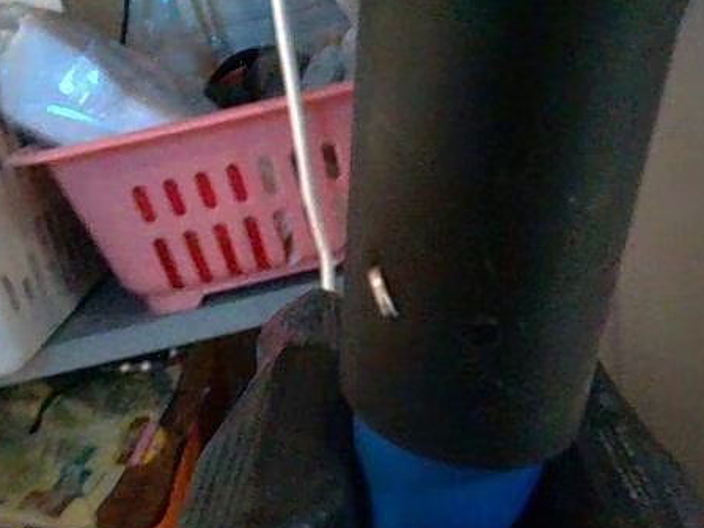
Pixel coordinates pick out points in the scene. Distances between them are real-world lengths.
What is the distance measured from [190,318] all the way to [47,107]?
0.509 feet

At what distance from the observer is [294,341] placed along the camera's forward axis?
0.07 m

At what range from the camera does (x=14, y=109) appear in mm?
388

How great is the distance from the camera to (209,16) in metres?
0.69

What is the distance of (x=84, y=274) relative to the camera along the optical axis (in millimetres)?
492

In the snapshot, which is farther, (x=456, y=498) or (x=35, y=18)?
(x=35, y=18)

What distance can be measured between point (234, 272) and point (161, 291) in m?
0.05

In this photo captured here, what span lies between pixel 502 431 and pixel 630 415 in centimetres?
2.0

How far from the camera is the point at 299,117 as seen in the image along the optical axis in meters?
0.33

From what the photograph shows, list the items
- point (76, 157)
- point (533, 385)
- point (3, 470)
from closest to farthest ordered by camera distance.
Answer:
point (533, 385) → point (76, 157) → point (3, 470)

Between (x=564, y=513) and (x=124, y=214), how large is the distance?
14.72 inches

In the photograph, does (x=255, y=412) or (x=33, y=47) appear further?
(x=33, y=47)

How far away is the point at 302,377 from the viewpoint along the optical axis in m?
0.07

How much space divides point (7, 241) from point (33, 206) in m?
0.04

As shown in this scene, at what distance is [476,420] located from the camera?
0.178 feet

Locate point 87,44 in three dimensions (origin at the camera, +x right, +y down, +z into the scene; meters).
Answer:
(-0.162, -0.134, 0.397)

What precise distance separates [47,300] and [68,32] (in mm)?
175

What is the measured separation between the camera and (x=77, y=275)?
484 mm

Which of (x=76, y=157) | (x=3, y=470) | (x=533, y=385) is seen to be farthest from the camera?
(x=3, y=470)

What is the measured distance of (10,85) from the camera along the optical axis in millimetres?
385

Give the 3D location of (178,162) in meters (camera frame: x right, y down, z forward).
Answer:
(-0.102, -0.060, 0.379)

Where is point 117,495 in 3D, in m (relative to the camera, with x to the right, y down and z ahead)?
(-0.202, 0.199, 0.541)

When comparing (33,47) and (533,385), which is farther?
(33,47)
